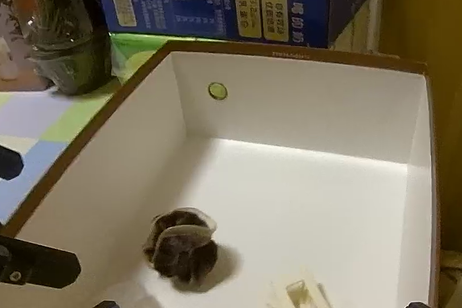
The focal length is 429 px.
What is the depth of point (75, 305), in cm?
30.7
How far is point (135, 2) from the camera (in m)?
0.435
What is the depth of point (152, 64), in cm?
37.0
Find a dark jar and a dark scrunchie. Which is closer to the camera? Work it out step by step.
Dark jar: at (59, 3), depth ≈ 45.9 cm
Dark scrunchie: at (181, 251), depth ≈ 30.5 cm
Depths: 30.5 < 45.9
Answer: dark scrunchie
